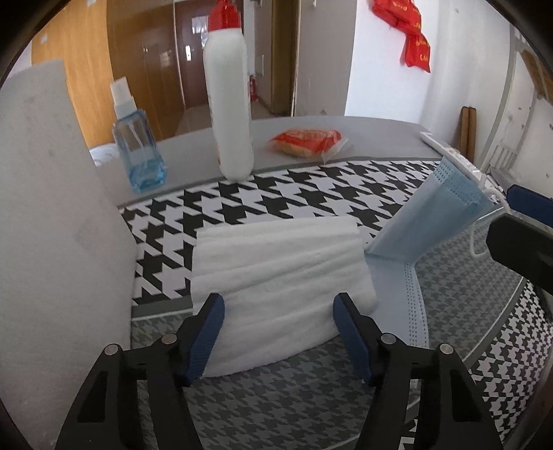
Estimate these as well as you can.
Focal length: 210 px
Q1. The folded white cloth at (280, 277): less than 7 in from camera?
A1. yes

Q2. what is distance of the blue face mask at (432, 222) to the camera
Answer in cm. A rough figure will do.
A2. roughly 10 cm

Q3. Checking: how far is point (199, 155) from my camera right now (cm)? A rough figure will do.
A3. roughly 24 cm

